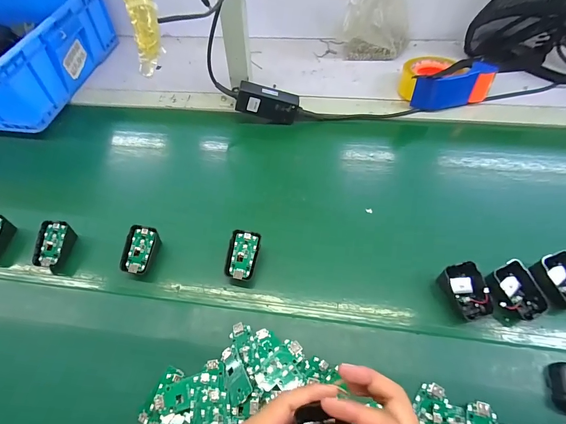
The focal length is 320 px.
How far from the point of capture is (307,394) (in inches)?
10.29

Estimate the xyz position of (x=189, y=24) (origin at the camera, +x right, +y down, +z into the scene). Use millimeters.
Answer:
(-255, -504, 853)

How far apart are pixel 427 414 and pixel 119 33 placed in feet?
3.351

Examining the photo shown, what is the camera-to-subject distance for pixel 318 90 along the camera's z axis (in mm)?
697

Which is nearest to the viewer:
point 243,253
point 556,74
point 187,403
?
point 187,403

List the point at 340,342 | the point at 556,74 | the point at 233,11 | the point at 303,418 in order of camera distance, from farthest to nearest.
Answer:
the point at 556,74
the point at 233,11
the point at 340,342
the point at 303,418

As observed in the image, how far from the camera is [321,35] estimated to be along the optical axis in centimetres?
81.2

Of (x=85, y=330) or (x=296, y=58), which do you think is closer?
(x=85, y=330)

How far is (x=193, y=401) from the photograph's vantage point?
0.359 metres

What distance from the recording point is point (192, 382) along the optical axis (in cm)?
37.0

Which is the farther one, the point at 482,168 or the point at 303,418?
the point at 482,168

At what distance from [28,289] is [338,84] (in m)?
0.673

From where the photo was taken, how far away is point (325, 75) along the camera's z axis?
719 millimetres

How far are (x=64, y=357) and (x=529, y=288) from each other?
1.998 ft

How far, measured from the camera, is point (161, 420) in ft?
1.149

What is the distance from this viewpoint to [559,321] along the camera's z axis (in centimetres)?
43.0

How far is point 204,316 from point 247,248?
0.108m

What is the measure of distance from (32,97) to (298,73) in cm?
54.4

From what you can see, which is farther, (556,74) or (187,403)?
(556,74)

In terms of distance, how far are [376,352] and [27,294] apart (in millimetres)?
478

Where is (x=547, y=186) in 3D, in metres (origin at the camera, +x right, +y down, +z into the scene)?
(0.430, -0.042, 0.565)

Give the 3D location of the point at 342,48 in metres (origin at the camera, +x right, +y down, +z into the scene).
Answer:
(0.141, -0.395, 0.796)

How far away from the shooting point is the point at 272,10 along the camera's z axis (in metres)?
0.802
